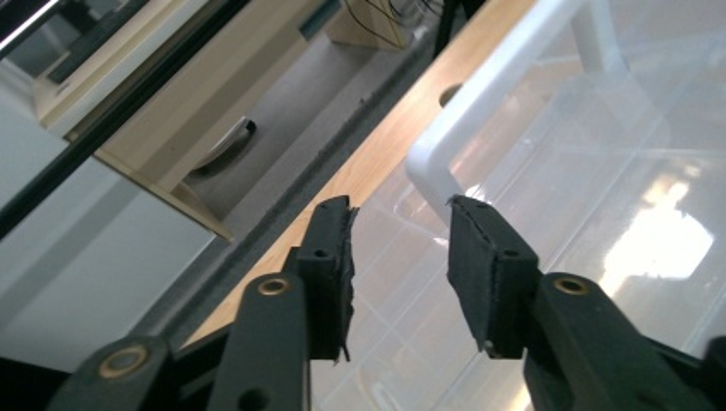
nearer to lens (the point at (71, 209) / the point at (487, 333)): The point at (487, 333)
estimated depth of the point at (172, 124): 50.2in
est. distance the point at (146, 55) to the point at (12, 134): 16.3in
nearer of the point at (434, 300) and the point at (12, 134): The point at (434, 300)
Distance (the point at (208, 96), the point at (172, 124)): 6.1in
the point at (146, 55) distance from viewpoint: 44.4in
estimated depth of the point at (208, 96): 51.7in
